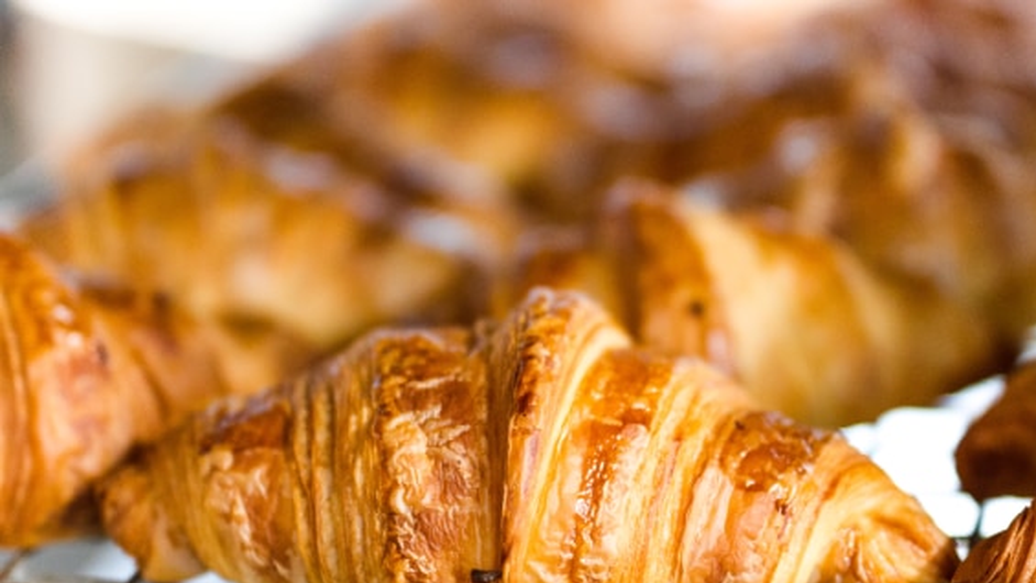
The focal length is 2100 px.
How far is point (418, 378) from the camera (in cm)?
38.0
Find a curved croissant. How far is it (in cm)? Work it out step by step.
Pixel: (521, 481)
Edges: (125, 466), (947, 539)
Apparent span = √((947 − 125)² + (539 − 466)²) = 825 px
Actual span ≈ 14.5 cm
Depth = focal length × actual span / apparent span = 2100 × 14.5 / 825 = 36.9 cm
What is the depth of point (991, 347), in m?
0.476
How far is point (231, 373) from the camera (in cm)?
46.1
